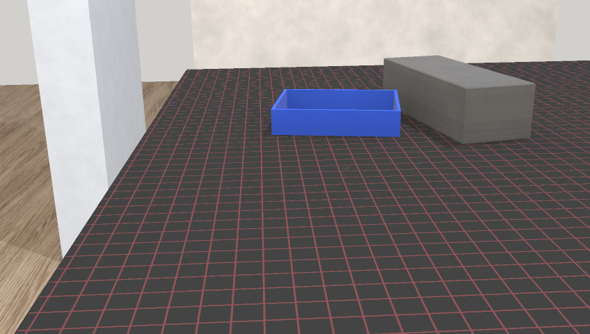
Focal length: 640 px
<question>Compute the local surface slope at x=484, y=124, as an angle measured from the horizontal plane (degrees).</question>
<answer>90</answer>
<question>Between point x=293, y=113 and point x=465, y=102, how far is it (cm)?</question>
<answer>13</answer>
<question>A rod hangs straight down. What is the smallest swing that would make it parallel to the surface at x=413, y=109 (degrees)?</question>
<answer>0</answer>
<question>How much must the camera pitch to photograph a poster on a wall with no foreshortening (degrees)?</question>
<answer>18</answer>
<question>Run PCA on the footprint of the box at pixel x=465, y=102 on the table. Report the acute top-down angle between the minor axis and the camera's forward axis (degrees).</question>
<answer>75</answer>
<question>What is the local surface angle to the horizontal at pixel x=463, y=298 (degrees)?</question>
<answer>0</answer>
